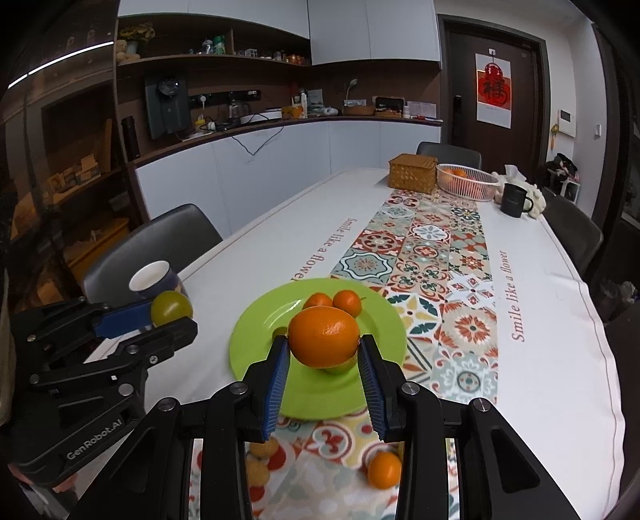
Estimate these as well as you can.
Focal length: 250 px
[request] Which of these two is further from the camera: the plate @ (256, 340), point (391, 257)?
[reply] Point (391, 257).
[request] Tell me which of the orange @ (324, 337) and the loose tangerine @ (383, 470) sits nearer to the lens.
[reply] The orange.
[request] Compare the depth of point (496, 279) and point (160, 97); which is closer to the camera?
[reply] Point (496, 279).
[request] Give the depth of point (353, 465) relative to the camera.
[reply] 7.3 inches.
